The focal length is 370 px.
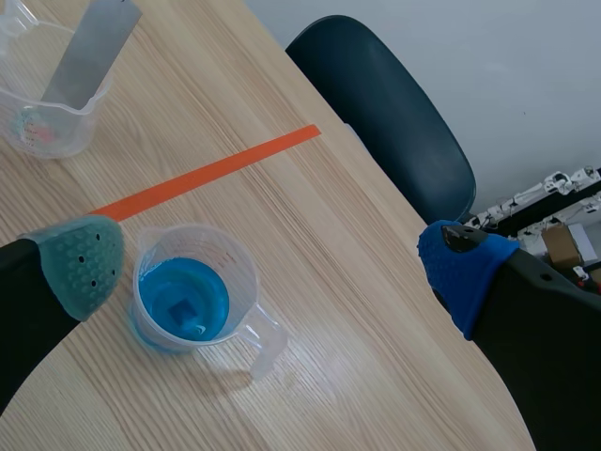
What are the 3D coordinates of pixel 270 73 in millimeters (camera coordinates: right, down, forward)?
(-55, -231, 565)

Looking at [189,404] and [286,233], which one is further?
[286,233]

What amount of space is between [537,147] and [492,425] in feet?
4.475

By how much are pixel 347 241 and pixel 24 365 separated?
42.4 cm

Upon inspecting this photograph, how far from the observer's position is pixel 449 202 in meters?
0.596

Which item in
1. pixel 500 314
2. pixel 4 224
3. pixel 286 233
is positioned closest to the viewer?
pixel 500 314

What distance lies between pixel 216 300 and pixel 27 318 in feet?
0.852

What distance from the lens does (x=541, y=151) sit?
1.500 meters

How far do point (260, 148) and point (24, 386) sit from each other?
1.114 ft

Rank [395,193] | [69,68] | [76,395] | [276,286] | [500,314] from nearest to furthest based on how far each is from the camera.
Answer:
[500,314], [76,395], [69,68], [276,286], [395,193]

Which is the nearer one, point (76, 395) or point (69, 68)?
point (76, 395)

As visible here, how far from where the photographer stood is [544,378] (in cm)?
7.4

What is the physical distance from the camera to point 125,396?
0.940ft

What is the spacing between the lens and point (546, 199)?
1.636m

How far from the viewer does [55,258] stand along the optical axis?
0.274ft

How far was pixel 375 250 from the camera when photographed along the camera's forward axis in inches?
19.86

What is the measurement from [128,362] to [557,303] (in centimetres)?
31.6

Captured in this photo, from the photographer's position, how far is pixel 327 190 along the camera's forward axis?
51.0cm

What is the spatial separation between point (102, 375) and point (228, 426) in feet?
0.368

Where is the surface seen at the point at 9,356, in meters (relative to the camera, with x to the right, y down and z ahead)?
(-0.062, 0.028, 0.076)

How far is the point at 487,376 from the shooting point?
1.655ft

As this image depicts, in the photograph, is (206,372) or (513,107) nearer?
(206,372)

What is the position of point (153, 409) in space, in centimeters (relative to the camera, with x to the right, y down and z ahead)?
(-12.3, 14.9, 29.2)
